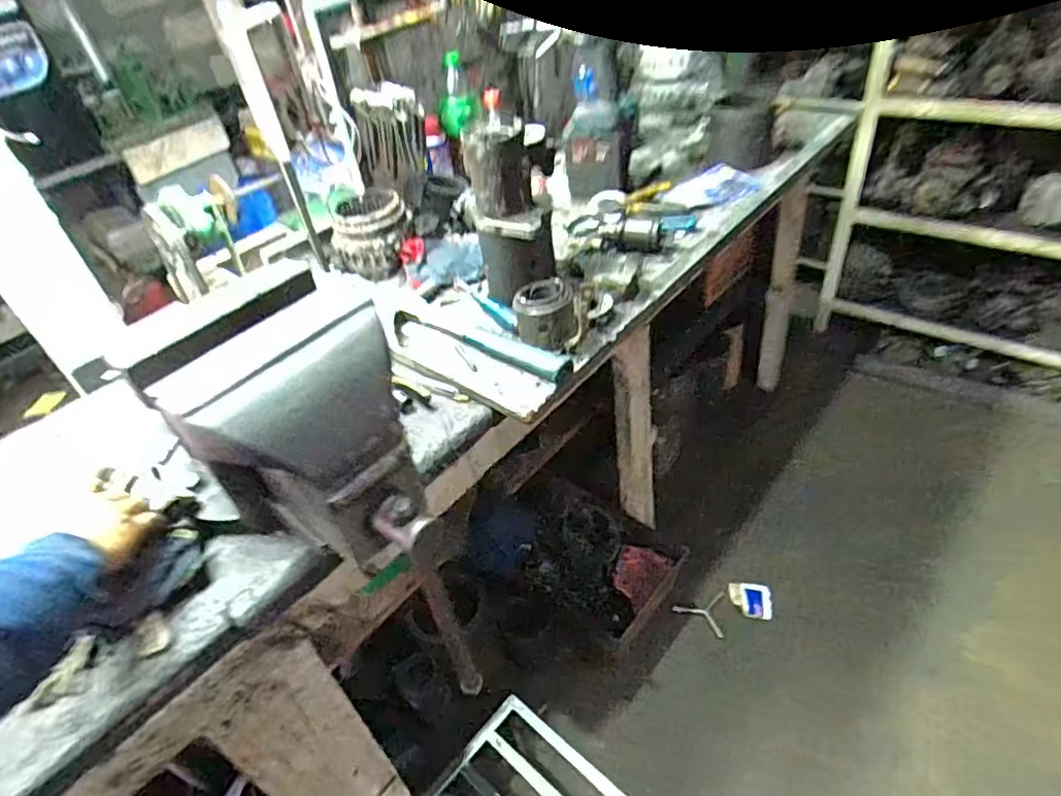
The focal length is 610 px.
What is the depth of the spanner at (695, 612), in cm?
145.0
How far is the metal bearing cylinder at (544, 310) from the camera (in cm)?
85.5
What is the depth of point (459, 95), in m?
1.142
